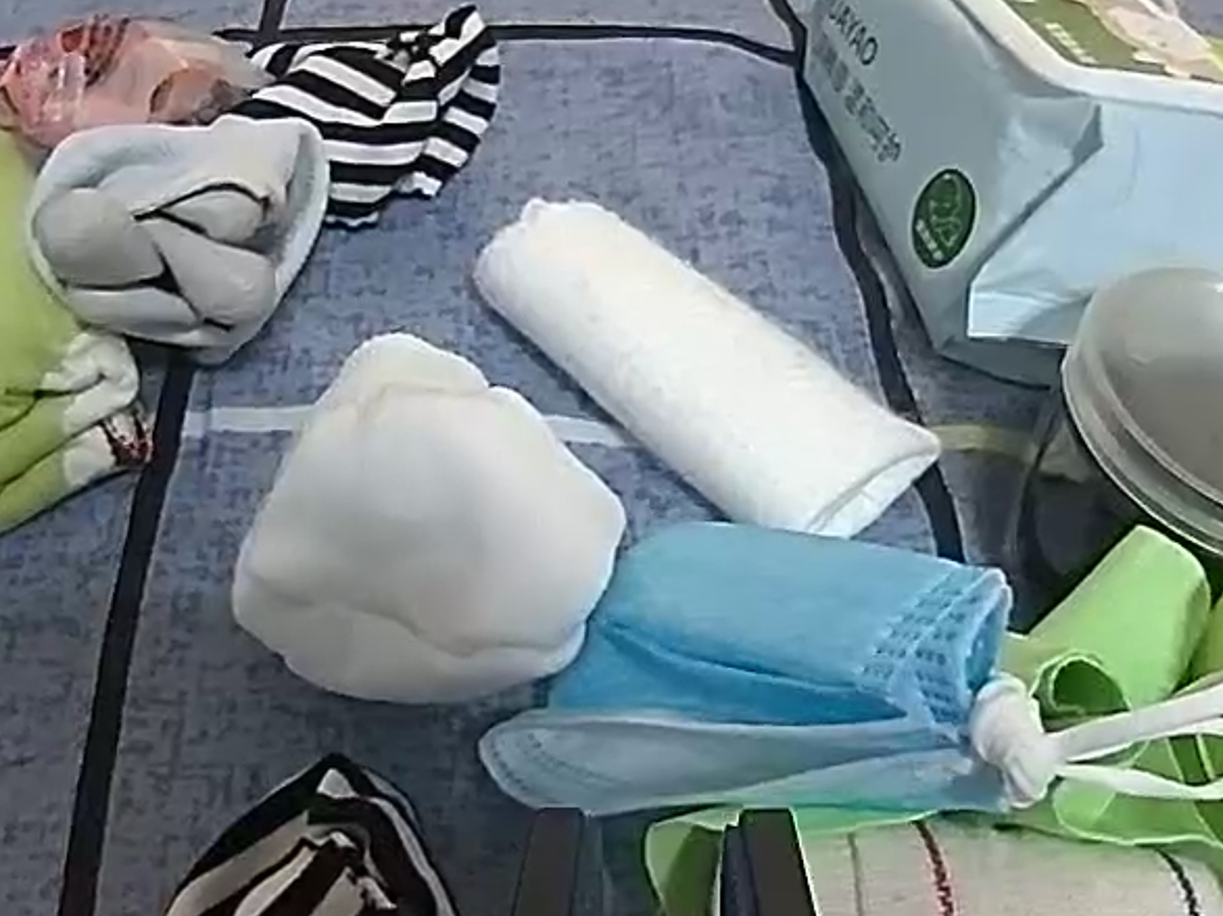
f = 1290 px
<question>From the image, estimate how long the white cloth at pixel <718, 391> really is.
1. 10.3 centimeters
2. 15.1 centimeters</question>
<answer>1.</answer>
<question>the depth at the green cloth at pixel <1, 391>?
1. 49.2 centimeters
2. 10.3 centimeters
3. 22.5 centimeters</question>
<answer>3.</answer>
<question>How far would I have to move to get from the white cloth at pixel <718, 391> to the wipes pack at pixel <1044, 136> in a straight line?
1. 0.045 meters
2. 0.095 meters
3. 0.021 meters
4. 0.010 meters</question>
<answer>2.</answer>
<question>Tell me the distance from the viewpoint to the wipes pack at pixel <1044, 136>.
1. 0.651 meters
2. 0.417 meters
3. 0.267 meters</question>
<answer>3.</answer>
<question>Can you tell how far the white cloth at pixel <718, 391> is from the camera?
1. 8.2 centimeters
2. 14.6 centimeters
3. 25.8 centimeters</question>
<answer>3.</answer>
